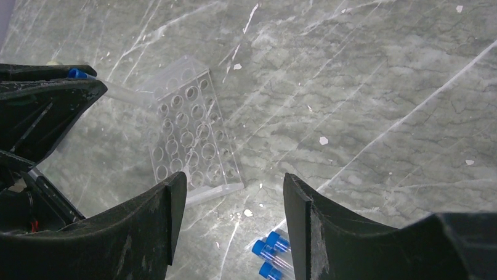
**Question:** How far are the pincers' tips from the bright blue cap located at (x=268, y=271)?
**Answer:** The Euclidean distance from the gripper fingertips to the bright blue cap located at (x=268, y=271) is 0.12 meters.

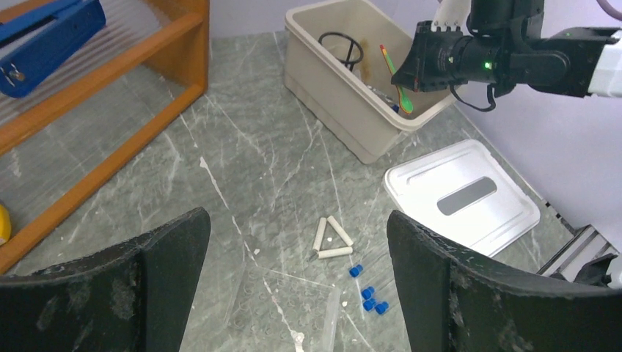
**Question:** How far are the pincers' tips from the beige bin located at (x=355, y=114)?
**Answer:** The Euclidean distance from the gripper fingertips to the beige bin is 0.39 meters.

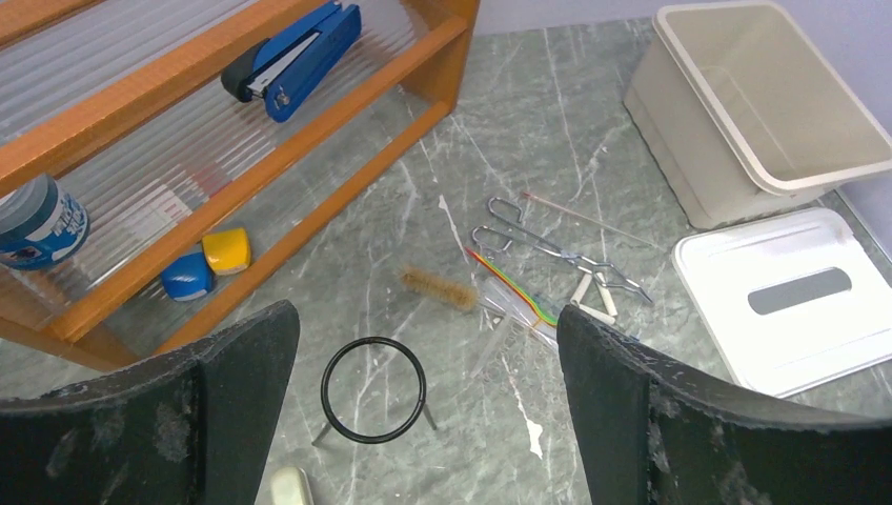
**Question:** How far are the pincers' tips from the blue-labelled jar?
**Answer:** The Euclidean distance from the gripper fingertips to the blue-labelled jar is 0.31 meters.

